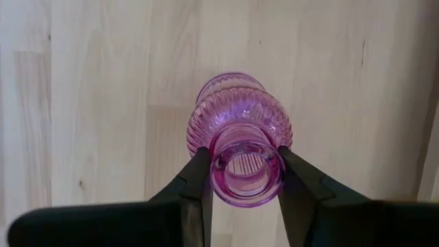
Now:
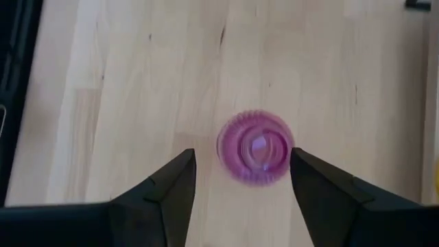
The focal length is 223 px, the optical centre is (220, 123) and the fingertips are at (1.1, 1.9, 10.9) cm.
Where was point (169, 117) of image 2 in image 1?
[140, 85]
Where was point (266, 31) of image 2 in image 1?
out of view
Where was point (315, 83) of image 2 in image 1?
[314, 39]
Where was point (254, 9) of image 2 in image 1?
out of view
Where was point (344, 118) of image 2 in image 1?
[347, 81]
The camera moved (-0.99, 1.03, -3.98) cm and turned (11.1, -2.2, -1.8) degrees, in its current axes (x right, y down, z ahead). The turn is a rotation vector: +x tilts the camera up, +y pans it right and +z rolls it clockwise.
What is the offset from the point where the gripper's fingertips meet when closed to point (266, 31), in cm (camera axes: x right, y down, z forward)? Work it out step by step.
Match in image 1: out of view, so can't triangulate
Depth ≈ 27.0 cm
Right of the camera = (x - centre x) * depth / focal length = (266 - 220) * 27.0 / 223 = 5.6 cm
Down from the camera = (y - centre y) * depth / focal length = (31 - 123) * 27.0 / 223 = -11.1 cm
From the fingertips = (right, down, depth) - fingertips = (5.6, -11.1, 27.0) - (1.1, 1.9, 10.9) = (4.5, -13.0, 16.1) cm
Between the fingers? no
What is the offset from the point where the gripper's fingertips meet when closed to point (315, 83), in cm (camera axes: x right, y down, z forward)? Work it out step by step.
Match in image 1: (314, 39)
Lens distortion: small
Corrected for the turn = (314, 39) rotated by (-11.1, 2.2, 1.8) degrees = (321, 88)
Parallax in x = 321 - 315 = 6 px, too small to triangulate
Depth ≈ 26.3 cm
Right of the camera = (x - centre x) * depth / focal length = (315 - 220) * 26.3 / 223 = 11.2 cm
Down from the camera = (y - centre y) * depth / focal length = (83 - 123) * 26.3 / 223 = -4.7 cm
From the fingertips = (right, down, depth) - fingertips = (11.2, -4.7, 26.3) - (1.1, 1.9, 10.9) = (10.1, -6.6, 15.4) cm
Between the fingers? no
